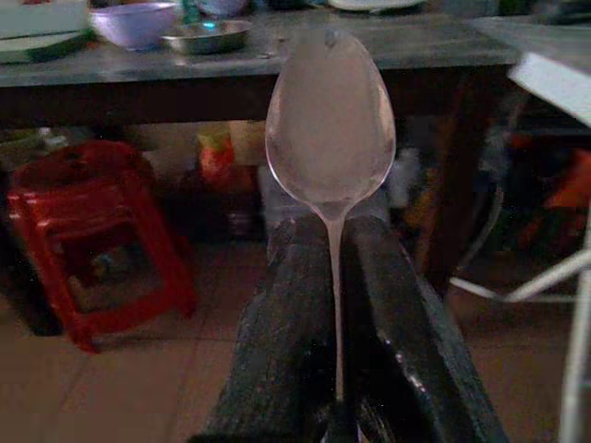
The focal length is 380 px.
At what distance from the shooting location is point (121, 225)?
2.998ft

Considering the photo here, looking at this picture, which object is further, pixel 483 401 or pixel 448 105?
pixel 448 105

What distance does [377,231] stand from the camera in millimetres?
85

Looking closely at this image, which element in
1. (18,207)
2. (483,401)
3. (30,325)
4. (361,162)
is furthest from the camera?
(30,325)

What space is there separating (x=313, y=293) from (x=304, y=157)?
6.1 centimetres

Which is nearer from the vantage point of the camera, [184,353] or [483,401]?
[483,401]

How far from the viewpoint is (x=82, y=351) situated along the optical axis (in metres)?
1.019

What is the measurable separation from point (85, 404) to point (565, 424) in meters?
1.023

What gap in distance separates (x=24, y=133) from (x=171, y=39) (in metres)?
0.670

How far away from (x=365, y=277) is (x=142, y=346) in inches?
43.41

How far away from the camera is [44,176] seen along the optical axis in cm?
88.4

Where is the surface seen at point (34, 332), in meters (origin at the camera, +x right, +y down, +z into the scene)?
(-0.761, 0.343, 1.077)

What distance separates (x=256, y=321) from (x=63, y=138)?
1.209m

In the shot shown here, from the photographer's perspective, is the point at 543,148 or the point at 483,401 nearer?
the point at 483,401

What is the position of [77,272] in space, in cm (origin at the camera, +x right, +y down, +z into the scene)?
(-59.5, 15.7, 100.7)

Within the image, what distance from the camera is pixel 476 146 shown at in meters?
0.573

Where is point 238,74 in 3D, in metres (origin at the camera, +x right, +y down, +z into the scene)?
(-0.083, -0.204, 0.539)

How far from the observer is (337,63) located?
0.120 meters

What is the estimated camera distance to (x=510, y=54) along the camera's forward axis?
0.495 metres

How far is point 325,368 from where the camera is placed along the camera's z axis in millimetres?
61

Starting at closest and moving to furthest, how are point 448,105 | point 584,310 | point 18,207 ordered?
point 448,105 < point 584,310 < point 18,207

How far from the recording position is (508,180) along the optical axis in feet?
3.131
